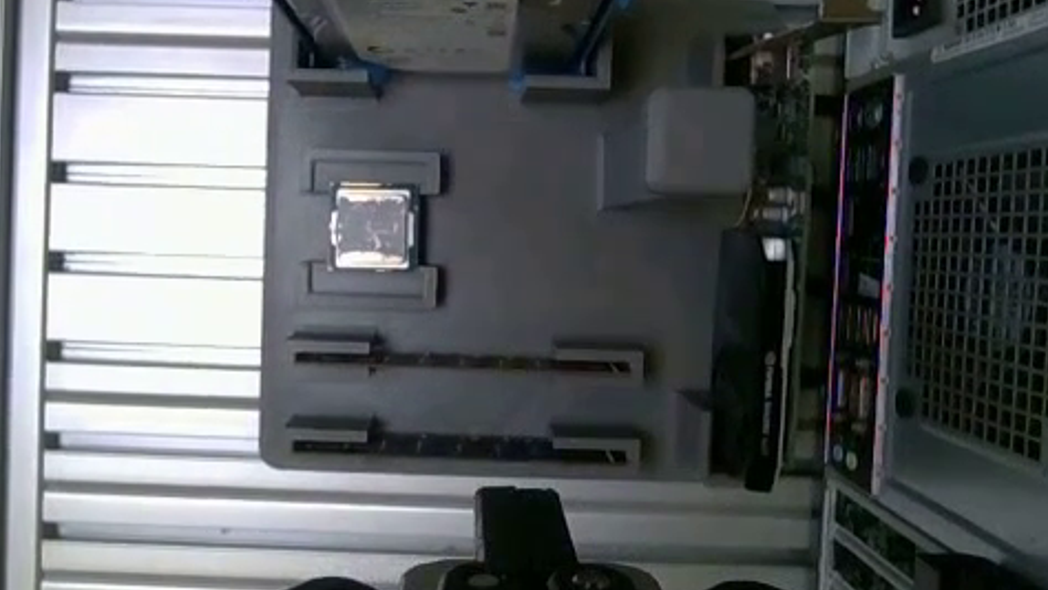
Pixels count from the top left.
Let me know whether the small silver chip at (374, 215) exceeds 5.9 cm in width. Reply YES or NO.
NO
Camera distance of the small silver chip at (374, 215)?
It's 35.9 cm away.
